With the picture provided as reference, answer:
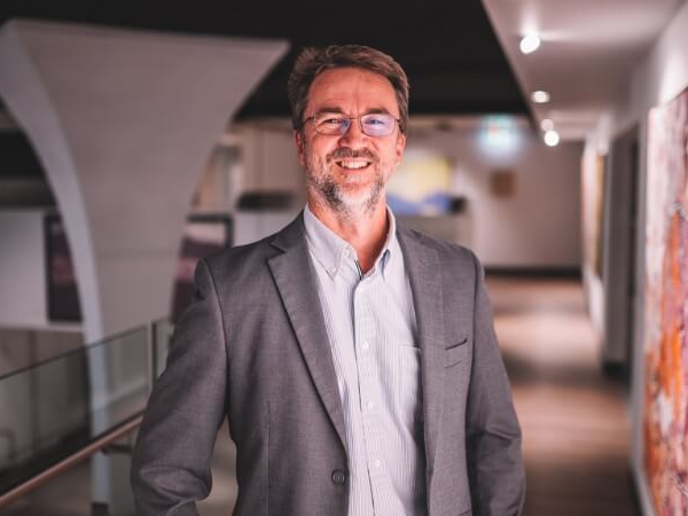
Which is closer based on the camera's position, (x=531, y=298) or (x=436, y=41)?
(x=436, y=41)

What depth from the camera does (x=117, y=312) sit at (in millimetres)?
6409

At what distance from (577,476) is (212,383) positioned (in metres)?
4.61

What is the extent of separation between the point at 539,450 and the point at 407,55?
400 centimetres

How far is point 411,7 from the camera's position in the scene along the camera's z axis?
562cm

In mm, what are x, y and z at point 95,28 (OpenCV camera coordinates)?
(-1661, -1539, 5343)

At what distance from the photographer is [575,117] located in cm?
982

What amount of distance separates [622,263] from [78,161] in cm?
553

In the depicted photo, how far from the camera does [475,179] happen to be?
1874 cm

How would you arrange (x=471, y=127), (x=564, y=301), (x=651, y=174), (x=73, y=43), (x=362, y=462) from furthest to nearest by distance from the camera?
(x=471, y=127)
(x=564, y=301)
(x=73, y=43)
(x=651, y=174)
(x=362, y=462)

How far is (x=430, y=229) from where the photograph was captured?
1198cm

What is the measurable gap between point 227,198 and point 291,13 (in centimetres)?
1427

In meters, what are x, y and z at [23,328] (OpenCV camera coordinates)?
(-4.87, 1.07, 12.16)

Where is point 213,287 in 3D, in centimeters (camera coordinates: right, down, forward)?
(-26, 6, 158)

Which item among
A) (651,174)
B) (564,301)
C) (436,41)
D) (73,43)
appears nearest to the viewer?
(651,174)

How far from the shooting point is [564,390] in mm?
7848

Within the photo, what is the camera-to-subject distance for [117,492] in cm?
330

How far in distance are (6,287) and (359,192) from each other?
430 inches

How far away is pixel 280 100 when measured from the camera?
12.4m

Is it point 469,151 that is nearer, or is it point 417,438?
point 417,438

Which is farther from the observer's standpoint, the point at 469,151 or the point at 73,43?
the point at 469,151

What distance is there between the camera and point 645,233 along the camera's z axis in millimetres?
4625

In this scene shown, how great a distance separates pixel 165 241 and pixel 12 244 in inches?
230
